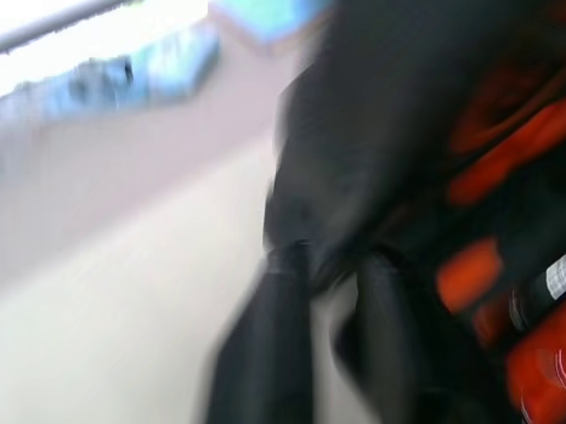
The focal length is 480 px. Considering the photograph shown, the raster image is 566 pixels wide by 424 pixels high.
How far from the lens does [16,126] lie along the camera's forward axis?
0.416 metres

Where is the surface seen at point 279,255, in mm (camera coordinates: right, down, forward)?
(-1, 8, 89)

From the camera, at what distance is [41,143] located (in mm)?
415

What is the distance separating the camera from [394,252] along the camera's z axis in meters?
0.089

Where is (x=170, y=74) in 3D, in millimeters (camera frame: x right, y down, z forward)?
(-96, -118, 420)

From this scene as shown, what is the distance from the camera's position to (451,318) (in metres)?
0.076

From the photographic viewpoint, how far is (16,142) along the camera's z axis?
407 millimetres

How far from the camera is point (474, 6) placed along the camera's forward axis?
0.094 meters

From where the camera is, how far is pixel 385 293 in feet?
0.253

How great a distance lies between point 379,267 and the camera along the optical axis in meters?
0.084

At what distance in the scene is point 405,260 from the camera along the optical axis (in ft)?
0.285

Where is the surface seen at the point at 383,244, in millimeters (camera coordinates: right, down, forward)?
(19, 6, 92)
